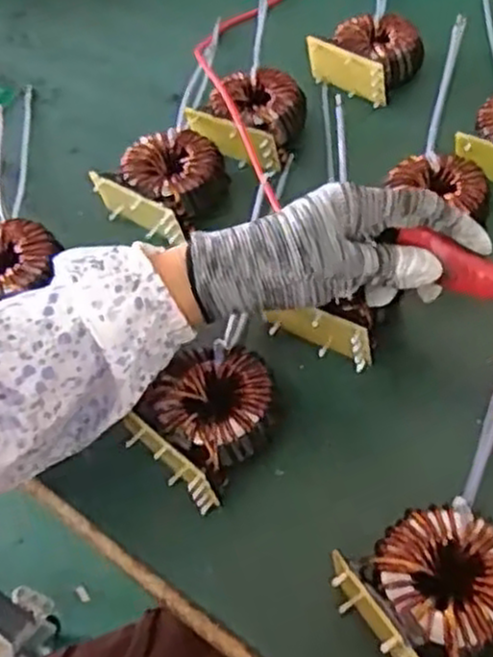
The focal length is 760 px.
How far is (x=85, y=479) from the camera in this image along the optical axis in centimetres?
43.6

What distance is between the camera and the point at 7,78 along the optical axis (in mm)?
688

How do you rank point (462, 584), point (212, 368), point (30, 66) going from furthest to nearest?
point (30, 66) > point (212, 368) > point (462, 584)

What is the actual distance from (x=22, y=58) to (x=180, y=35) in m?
0.14

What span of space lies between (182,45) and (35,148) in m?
0.15

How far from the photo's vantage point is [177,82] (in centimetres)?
65.0

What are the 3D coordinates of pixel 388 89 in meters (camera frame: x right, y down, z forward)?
(0.116, -0.194, 0.596)

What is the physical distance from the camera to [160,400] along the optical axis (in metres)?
0.42

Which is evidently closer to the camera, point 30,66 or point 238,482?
point 238,482

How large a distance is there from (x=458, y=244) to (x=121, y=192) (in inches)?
9.72

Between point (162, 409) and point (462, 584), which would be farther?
point (162, 409)

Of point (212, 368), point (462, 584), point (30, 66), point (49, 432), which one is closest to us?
point (462, 584)

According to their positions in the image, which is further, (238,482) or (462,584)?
(238,482)

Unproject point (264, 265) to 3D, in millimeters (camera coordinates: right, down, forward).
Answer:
(11, -31, 374)

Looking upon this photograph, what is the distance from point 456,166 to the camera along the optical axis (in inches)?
19.34

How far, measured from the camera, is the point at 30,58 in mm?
706

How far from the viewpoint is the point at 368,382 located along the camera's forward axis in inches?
17.46

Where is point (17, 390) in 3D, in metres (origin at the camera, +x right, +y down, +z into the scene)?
(-0.102, 0.028, 0.372)

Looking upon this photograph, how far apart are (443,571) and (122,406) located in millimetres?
174

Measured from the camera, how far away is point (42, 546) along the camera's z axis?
4.080 ft

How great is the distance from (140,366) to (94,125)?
0.33 metres

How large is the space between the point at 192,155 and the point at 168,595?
0.955 ft

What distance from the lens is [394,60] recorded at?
600mm
